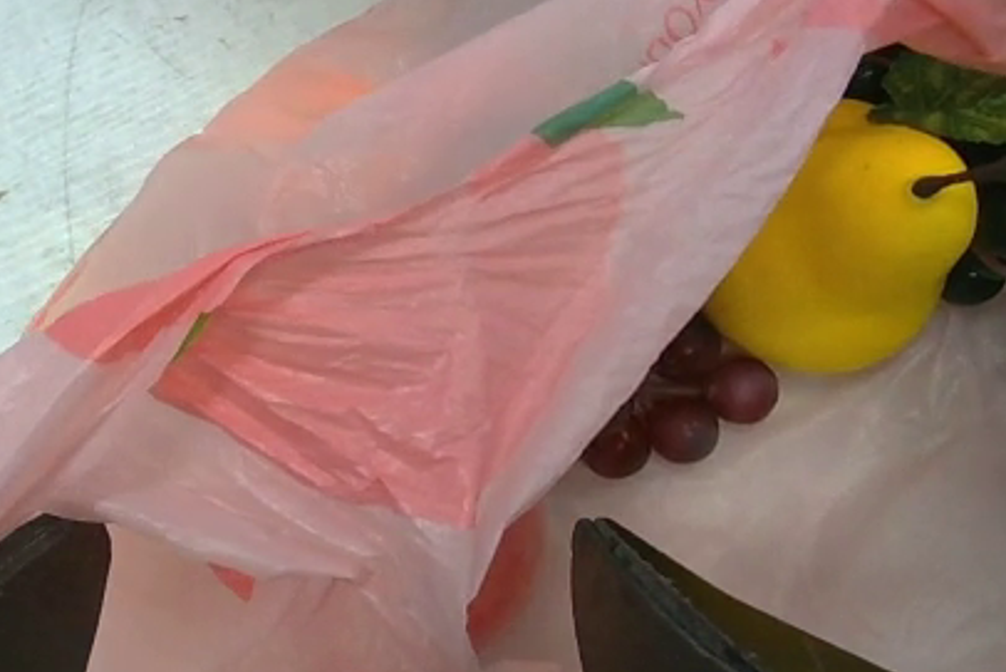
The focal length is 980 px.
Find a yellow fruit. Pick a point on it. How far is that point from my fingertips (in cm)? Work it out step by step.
Where the fingertips would meet: at (333, 535), depth ≈ 14.9 cm
Yellow fruit: at (836, 281), depth ≈ 24.2 cm
Forward = object depth − fingertip depth = 24.2 − 14.9 = 9.3 cm
Right of the fingertips ≈ 12.2 cm
Down from the fingertips ≈ -5.2 cm
Distance = √(forward² + right² + down²) = √(9.3² + 12.2² + (-5.2)²) = 16.2 cm
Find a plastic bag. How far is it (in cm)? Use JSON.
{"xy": [340, 350], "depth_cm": 17.1}
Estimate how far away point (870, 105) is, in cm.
24.5
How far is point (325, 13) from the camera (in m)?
0.328
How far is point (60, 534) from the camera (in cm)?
13.3
